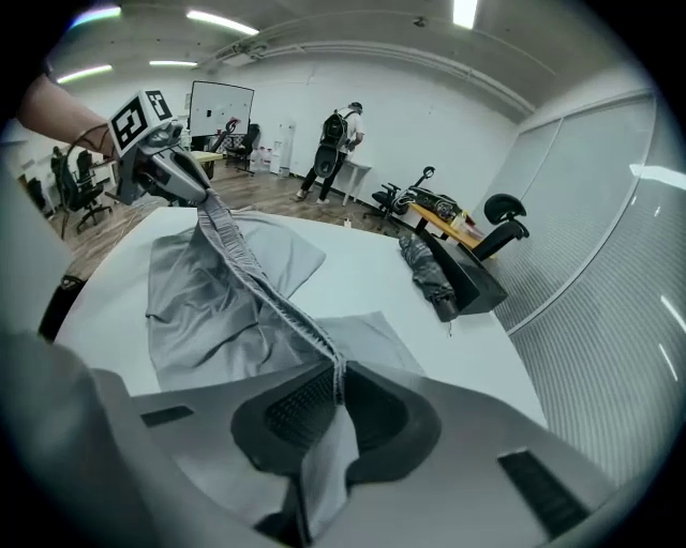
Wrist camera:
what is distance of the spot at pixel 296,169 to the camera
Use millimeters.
3030 mm
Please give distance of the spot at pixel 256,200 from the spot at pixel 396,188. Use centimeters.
210.8 cm
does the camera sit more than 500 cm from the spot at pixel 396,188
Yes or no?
no
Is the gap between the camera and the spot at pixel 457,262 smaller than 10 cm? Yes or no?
no
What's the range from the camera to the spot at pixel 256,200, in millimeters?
1949 mm
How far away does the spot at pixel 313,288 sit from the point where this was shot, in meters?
0.257 m
